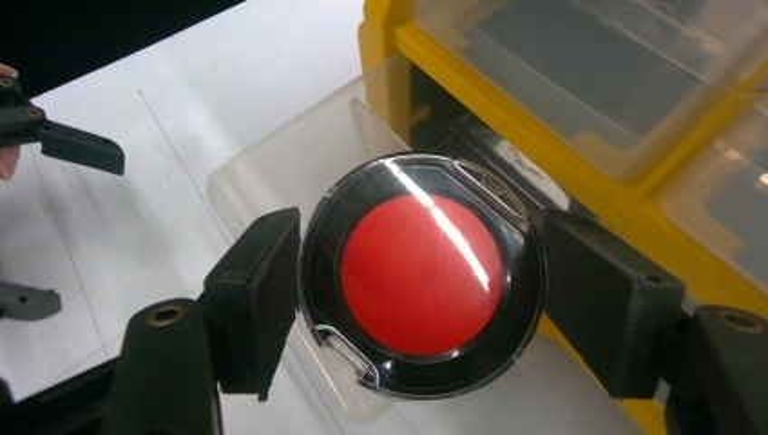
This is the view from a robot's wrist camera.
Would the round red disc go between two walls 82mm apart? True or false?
True
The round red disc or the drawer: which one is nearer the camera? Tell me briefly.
Going with the round red disc.
